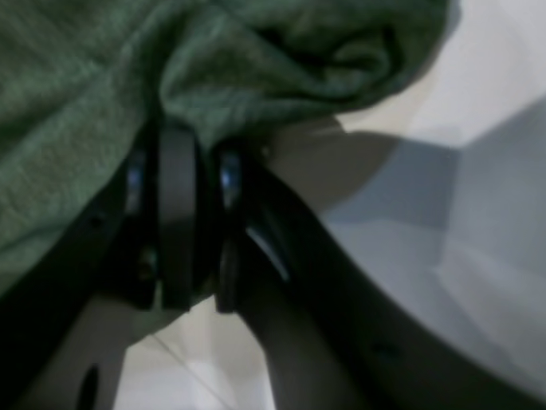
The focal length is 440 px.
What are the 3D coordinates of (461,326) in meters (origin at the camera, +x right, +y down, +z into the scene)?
(0.053, 0.035, 0.139)

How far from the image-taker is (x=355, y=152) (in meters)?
0.119

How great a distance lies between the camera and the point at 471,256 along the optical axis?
0.413 feet

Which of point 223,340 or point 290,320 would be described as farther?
point 223,340

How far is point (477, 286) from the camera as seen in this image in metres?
0.130

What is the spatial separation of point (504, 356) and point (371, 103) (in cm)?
8.7

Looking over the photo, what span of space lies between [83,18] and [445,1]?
91 mm

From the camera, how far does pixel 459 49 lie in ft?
0.322

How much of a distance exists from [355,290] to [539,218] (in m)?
0.068

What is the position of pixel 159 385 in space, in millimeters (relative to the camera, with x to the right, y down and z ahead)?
(-55, 88, 209)

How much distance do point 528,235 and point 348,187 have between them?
0.043 metres

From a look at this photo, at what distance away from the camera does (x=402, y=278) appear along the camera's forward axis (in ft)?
0.449

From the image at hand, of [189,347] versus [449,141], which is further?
[189,347]

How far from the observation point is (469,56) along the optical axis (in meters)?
0.099

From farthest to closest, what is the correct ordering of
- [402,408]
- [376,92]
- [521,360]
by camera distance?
[521,360] → [376,92] → [402,408]

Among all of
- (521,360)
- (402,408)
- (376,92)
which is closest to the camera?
(402,408)

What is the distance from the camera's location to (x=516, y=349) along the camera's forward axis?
137 mm

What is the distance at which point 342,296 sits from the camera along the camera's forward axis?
6.7 cm

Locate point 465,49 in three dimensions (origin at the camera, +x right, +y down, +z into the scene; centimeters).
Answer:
(3.9, -3.2, 9.8)

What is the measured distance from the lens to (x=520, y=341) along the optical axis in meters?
0.136

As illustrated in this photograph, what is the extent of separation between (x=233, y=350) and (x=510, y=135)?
120 millimetres

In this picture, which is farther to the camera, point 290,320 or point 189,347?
point 189,347
